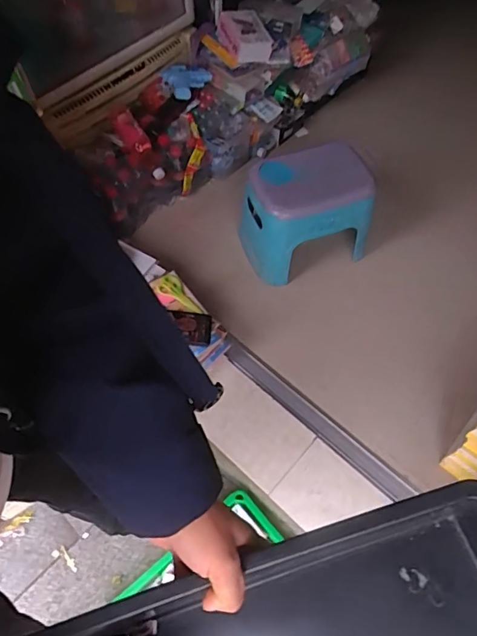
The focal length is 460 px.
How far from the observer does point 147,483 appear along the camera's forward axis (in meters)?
0.340

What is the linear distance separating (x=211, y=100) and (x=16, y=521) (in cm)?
116.1

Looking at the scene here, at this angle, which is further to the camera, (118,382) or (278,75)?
(278,75)

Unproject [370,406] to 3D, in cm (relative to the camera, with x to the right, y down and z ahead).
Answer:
(41.1, 27.5, 143.9)

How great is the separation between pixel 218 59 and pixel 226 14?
0.390 ft

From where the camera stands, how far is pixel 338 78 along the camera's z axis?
145.8 centimetres

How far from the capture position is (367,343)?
143.7cm

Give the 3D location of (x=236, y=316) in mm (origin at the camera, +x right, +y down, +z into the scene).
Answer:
(-4, -4, 1322)

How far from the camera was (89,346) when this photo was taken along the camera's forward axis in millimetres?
300

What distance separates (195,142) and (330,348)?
0.731 metres

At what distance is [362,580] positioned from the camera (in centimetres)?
39.3

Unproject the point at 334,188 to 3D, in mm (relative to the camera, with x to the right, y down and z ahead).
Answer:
(226, -306, 1086)

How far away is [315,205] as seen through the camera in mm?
1041

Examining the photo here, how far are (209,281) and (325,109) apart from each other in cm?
72.2

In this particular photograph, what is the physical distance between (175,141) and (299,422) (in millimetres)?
783

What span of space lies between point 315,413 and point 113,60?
1033mm

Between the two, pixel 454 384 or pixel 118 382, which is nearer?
pixel 118 382

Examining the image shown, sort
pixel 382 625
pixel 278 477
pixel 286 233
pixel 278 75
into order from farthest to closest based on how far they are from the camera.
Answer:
pixel 278 75 > pixel 286 233 > pixel 278 477 > pixel 382 625

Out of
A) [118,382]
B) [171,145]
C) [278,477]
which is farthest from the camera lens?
[171,145]

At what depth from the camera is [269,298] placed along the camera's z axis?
1267mm

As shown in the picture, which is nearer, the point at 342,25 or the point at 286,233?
the point at 286,233

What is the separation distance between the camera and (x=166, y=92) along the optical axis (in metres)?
1.235

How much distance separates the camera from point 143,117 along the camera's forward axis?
3.903 ft
